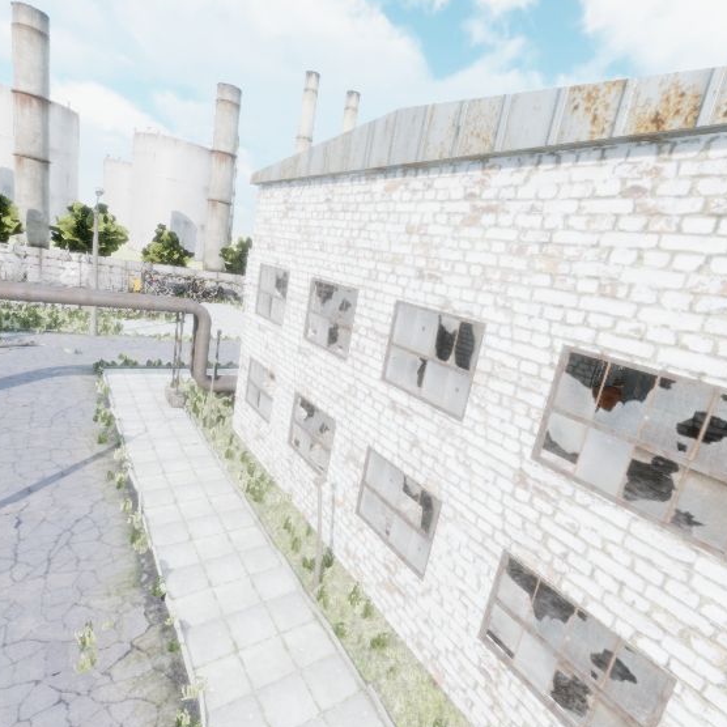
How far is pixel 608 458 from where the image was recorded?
1138cm

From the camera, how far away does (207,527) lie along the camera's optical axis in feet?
42.2

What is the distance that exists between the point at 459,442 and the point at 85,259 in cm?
4877

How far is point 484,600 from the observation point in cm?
824

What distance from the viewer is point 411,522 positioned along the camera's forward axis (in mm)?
10065

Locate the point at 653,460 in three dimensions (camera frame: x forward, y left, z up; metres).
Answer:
(11.81, -8.21, -2.76)

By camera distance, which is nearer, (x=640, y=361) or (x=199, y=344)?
(x=640, y=361)

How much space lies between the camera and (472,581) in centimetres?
847

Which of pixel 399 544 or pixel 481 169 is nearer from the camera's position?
pixel 481 169

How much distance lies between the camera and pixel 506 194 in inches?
311

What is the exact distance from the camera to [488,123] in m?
7.90

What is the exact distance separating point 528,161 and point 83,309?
43.1m

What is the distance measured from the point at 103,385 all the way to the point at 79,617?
48.3 ft

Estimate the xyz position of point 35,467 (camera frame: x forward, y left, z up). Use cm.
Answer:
(1431, 1119, -356)

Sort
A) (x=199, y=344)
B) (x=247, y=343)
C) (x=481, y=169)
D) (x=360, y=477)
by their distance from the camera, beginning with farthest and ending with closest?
(x=199, y=344), (x=247, y=343), (x=360, y=477), (x=481, y=169)

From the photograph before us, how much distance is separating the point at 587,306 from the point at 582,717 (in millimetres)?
8533

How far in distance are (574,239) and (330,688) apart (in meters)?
9.92

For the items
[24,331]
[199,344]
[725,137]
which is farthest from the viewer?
[24,331]

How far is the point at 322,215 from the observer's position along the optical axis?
13.4 meters

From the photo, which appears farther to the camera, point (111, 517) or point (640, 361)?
point (111, 517)

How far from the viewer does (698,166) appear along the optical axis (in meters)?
5.54

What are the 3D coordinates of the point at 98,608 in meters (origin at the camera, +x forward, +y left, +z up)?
(9.56, 6.06, -5.61)

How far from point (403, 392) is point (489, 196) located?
15.4ft
